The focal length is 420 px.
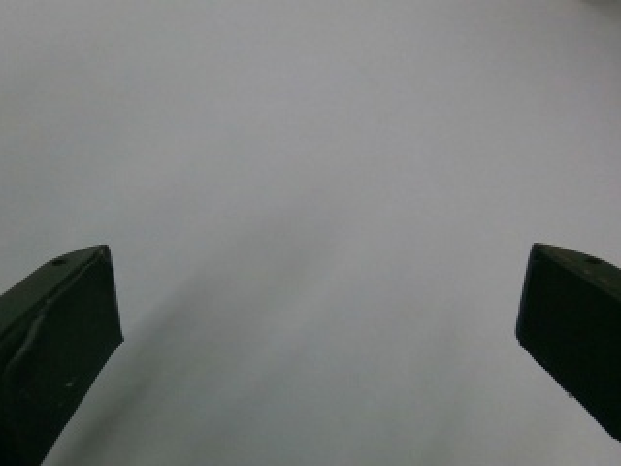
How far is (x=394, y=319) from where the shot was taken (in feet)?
0.529

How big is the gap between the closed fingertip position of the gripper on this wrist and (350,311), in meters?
0.050

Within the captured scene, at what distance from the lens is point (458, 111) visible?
0.705ft

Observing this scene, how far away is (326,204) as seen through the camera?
17.0cm

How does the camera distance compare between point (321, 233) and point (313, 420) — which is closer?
point (313, 420)

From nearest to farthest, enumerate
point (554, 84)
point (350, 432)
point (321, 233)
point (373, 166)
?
point (350, 432) → point (321, 233) → point (373, 166) → point (554, 84)

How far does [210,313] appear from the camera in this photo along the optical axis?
13.8 cm

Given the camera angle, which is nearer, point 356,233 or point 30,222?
point 30,222

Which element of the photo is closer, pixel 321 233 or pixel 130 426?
pixel 130 426

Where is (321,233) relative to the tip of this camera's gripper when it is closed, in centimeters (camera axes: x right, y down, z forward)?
(0.4, -0.7, 5.0)

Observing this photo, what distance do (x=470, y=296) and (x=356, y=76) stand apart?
0.111 metres

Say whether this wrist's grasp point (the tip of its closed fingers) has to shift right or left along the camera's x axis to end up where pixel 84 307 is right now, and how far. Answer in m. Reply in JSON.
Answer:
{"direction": "left", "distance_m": 0.042}

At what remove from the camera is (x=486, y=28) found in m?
0.249

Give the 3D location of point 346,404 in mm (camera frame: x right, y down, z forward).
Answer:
(12, 58, 143)

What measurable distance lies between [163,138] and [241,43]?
0.062 meters

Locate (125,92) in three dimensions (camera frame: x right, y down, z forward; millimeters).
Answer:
(-72, -54, 157)

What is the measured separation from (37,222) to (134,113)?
0.054 metres

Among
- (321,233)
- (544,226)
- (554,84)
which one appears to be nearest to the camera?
(321,233)

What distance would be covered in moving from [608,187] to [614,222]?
0.021 meters

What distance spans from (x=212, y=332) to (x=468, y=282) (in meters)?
0.107

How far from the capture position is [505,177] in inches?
8.21

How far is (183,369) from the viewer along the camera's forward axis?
0.425 ft

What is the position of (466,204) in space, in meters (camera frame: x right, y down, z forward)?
(0.069, -0.013, 0.194)

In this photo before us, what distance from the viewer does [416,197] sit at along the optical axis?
186mm

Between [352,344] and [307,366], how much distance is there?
19 millimetres

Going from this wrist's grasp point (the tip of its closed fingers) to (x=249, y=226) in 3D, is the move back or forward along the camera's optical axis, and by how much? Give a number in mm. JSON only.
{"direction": "forward", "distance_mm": 41}

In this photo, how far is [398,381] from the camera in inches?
6.02
